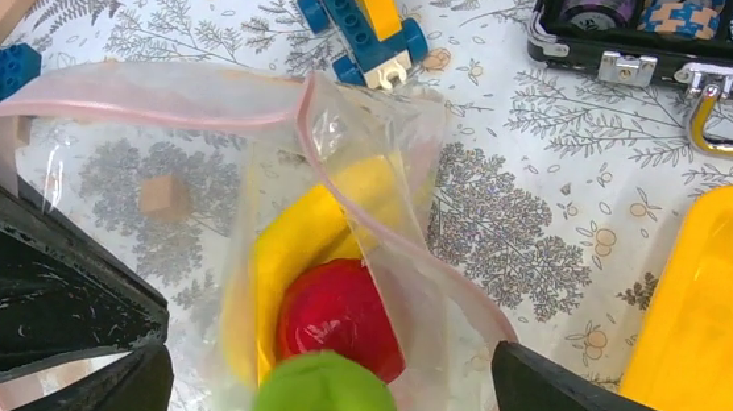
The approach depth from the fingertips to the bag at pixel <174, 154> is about 273 mm.
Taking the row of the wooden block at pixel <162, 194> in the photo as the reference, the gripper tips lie below it.
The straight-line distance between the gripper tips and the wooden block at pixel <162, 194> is 285 mm.
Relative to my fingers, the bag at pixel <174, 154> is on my left.
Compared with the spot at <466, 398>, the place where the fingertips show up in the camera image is higher.
